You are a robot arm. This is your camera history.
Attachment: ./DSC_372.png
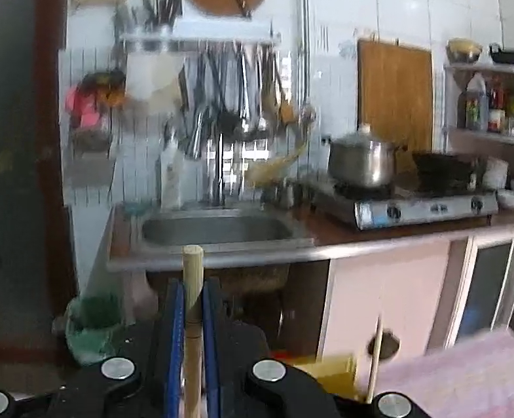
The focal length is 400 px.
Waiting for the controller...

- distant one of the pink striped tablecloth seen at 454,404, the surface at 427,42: the surface at 427,42
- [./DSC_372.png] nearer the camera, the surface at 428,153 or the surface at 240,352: the surface at 240,352
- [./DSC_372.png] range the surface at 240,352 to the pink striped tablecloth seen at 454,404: 0.5 m
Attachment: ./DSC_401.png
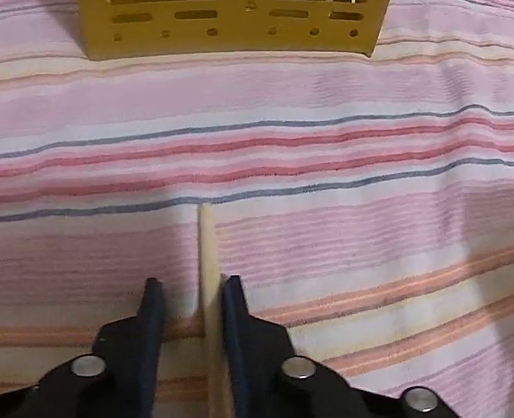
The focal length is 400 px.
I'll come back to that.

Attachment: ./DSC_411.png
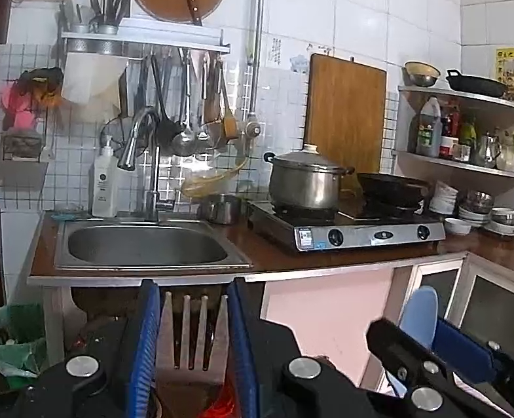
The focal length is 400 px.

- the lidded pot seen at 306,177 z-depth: 1.3 m
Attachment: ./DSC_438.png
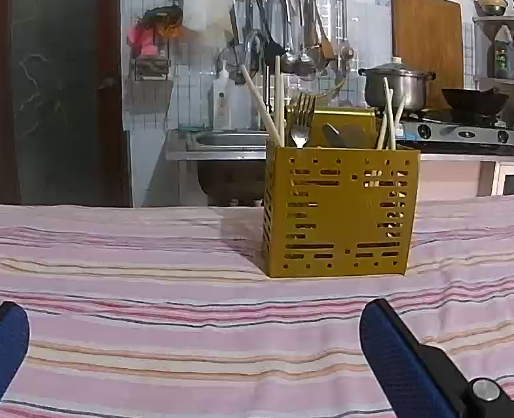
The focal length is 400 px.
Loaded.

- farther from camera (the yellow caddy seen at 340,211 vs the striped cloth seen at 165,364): the yellow caddy
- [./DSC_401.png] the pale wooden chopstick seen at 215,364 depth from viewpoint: 0.1 m
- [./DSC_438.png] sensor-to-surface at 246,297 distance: 0.4 m
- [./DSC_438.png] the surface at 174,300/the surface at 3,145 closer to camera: the surface at 174,300
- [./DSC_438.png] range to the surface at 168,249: 0.4 m
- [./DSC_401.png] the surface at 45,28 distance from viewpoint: 0.2 m
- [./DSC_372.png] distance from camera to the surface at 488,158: 1.9 m
